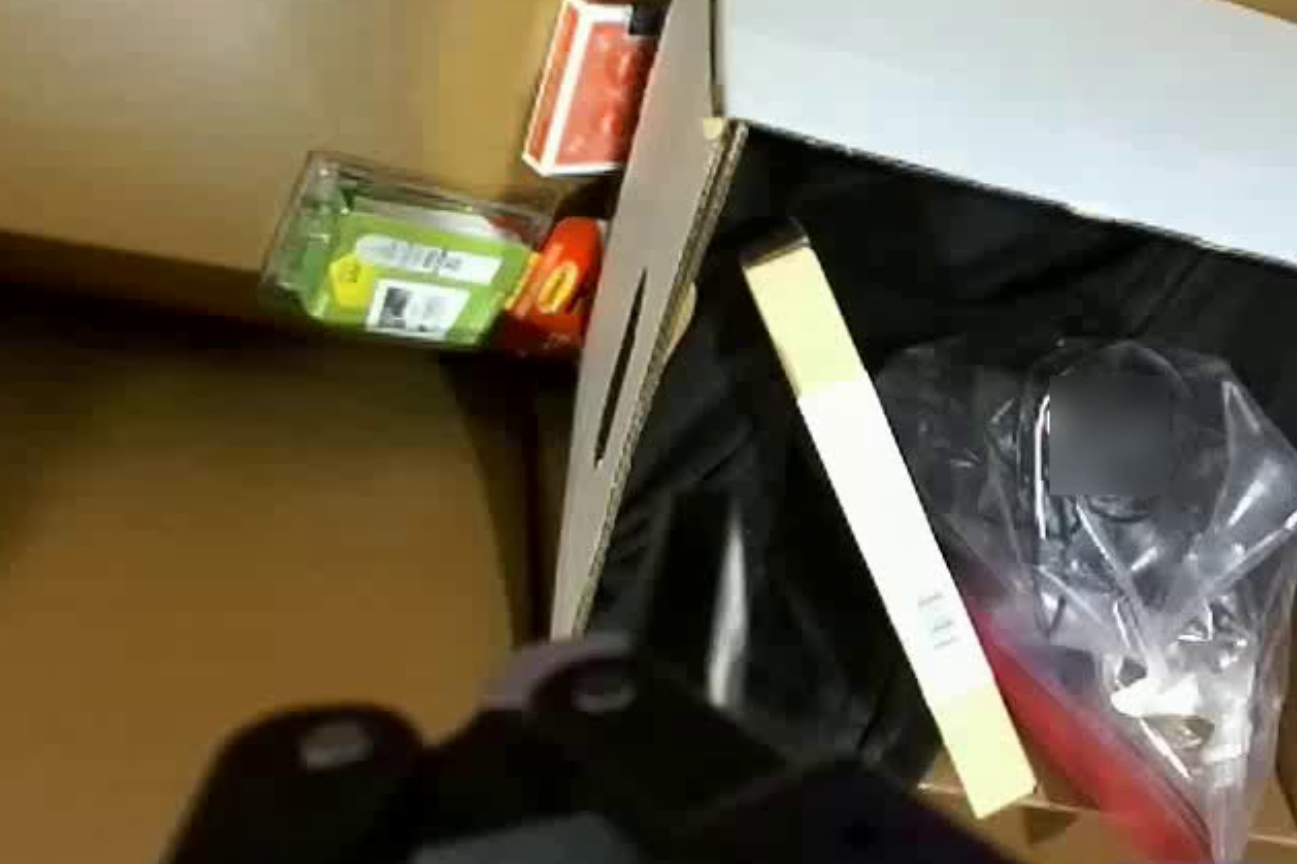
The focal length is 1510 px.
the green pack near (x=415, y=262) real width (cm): 11.9
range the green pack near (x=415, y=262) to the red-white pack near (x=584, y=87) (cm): 12.2
